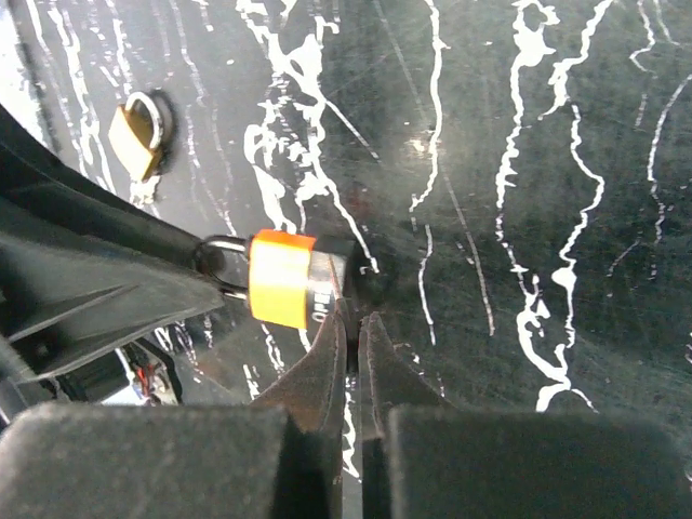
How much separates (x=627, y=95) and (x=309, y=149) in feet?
0.397

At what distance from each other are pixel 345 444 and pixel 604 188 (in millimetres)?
101

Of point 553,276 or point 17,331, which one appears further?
point 17,331

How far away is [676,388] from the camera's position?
0.445 ft

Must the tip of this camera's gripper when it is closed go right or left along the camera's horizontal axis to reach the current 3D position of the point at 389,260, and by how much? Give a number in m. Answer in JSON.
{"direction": "right", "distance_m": 0.021}

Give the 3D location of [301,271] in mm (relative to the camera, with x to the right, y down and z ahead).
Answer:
(-18, 5, 193)

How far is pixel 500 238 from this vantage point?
0.156 metres

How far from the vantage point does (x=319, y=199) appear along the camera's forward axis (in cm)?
20.8

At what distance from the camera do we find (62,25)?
1.014ft

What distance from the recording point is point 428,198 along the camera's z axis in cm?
16.9

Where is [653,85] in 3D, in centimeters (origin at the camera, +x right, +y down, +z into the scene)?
(7.5, -4.2, 11.1)

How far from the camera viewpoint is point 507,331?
0.169m

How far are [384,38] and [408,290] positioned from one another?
0.096m

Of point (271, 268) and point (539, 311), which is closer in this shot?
point (539, 311)

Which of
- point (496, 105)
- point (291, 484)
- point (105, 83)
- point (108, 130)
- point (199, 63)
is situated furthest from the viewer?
point (108, 130)

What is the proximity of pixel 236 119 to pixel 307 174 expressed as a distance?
50 mm

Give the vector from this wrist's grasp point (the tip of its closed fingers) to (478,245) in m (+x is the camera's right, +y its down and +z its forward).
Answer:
(0.049, -0.024, 0.014)

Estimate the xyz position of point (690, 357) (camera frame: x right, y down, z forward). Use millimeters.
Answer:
(98, 28, 129)

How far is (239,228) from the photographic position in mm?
264

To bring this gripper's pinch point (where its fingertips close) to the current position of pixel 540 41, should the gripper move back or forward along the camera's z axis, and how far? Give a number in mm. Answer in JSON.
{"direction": "back", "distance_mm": 26}

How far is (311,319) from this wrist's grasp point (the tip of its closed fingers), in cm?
5.2

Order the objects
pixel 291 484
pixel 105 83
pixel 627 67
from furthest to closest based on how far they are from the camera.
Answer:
pixel 105 83 → pixel 627 67 → pixel 291 484

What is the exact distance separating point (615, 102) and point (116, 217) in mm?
188

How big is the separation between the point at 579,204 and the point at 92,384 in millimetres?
492

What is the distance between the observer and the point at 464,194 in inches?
6.23

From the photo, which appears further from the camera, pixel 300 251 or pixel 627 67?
pixel 300 251

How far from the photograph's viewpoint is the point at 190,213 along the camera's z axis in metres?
0.295
